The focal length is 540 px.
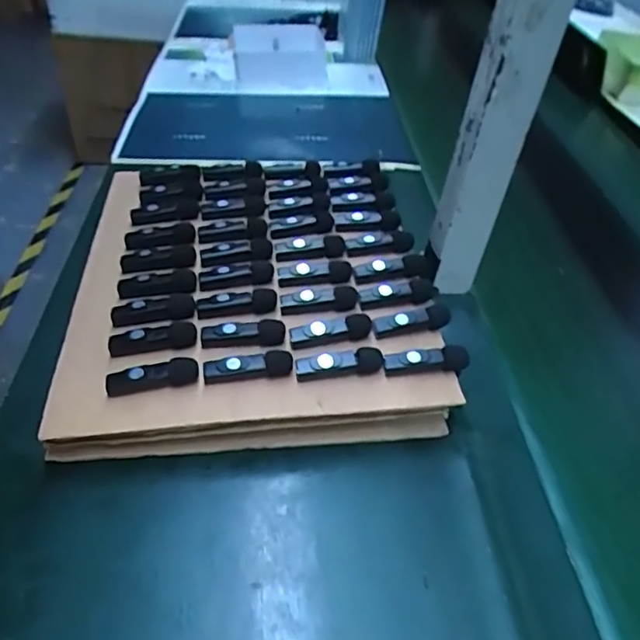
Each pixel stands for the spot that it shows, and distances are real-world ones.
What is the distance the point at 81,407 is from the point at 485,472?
0.299 m

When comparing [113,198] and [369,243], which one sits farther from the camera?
[113,198]

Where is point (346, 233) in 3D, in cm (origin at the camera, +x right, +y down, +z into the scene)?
(2.5, -8.4, 52.9)

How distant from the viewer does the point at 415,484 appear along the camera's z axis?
1.291 ft

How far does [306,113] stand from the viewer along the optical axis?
82.6 cm

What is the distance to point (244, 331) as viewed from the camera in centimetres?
42.0

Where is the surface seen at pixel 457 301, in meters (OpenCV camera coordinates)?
(0.133, -0.018, 0.525)

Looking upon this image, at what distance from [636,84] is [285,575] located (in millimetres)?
981

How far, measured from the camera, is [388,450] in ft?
1.355

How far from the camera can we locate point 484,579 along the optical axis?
0.349m

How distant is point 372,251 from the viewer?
1.654 ft

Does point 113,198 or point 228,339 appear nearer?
point 228,339

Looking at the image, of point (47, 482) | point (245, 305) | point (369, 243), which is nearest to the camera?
point (47, 482)

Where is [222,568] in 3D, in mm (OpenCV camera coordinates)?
(-62, 158, 345)

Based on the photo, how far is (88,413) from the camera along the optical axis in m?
0.382

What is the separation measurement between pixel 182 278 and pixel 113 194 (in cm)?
17.0

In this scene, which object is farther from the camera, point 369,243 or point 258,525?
point 369,243

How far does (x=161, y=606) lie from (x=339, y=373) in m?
0.188

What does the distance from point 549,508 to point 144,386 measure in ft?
1.001

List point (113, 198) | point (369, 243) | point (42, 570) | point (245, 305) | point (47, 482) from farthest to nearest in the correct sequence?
point (113, 198) > point (369, 243) > point (245, 305) > point (47, 482) > point (42, 570)

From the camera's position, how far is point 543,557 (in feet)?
1.204

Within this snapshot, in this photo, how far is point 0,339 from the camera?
4.603 feet

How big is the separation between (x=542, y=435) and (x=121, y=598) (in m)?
0.332
